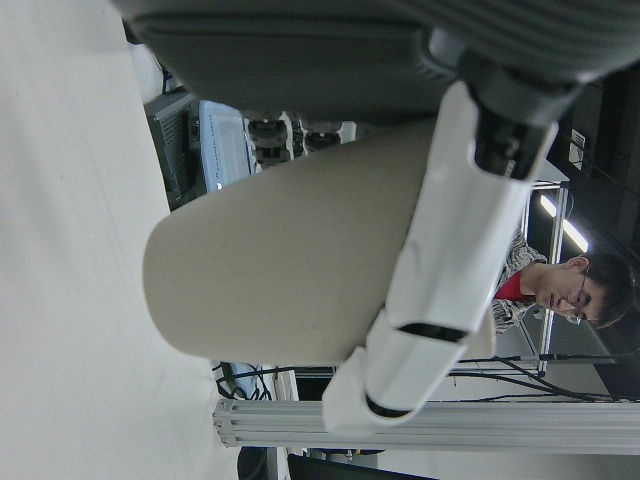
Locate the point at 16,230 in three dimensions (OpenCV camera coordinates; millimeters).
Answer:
(-219, -6, 331)

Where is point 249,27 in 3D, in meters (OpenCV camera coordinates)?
(-0.011, -0.033, 0.072)

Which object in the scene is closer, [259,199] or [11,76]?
[259,199]

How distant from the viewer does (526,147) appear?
7.2cm

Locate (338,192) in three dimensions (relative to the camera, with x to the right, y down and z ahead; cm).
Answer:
(0.4, -1.1, 11.0)

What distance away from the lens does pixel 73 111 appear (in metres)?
0.394

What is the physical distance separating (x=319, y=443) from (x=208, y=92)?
2.093 feet

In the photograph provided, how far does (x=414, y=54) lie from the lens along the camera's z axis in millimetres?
76

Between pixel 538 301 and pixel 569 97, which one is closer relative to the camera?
pixel 569 97

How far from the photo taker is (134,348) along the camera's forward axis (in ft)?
1.548

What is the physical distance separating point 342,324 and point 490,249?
0.141 feet

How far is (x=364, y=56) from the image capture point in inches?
3.06

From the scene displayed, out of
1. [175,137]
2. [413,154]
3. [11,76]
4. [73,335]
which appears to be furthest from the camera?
[175,137]

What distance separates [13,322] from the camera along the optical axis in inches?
12.79

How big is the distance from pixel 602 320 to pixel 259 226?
154.7 centimetres

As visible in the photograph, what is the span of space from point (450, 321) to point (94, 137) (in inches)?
16.58

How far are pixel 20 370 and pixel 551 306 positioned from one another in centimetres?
145.1

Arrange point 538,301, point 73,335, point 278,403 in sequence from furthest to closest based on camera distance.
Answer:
point 538,301
point 278,403
point 73,335

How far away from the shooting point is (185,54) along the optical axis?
8.0 cm

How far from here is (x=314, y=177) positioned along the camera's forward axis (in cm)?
11.4

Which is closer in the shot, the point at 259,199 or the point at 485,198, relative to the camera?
the point at 485,198

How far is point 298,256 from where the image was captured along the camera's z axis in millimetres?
110

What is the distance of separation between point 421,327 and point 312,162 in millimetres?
51
